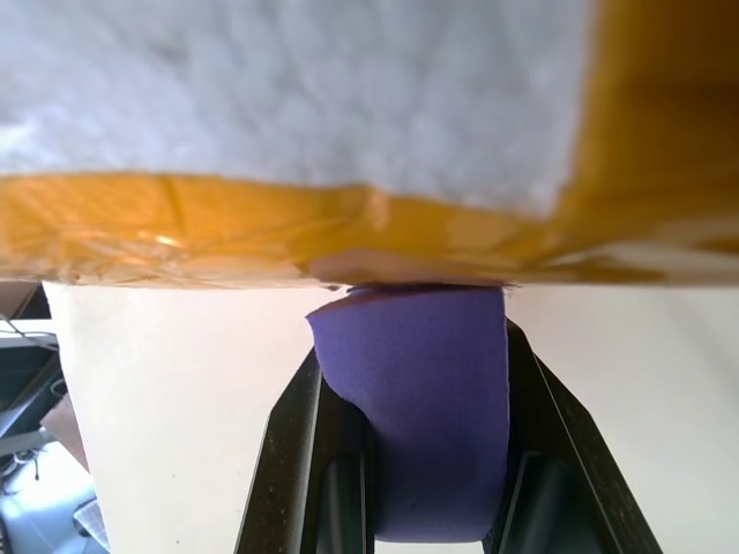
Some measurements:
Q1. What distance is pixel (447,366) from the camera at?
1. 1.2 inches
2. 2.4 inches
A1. 2. 2.4 inches

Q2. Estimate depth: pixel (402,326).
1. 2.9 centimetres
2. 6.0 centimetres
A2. 2. 6.0 centimetres

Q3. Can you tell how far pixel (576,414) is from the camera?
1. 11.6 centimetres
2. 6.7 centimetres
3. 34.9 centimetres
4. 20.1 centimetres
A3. 2. 6.7 centimetres

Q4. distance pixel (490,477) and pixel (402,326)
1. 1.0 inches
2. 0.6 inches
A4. 1. 1.0 inches

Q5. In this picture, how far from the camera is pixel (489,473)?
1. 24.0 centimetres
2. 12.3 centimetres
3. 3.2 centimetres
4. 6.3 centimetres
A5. 4. 6.3 centimetres

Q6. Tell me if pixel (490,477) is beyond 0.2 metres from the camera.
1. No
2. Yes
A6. 1. No

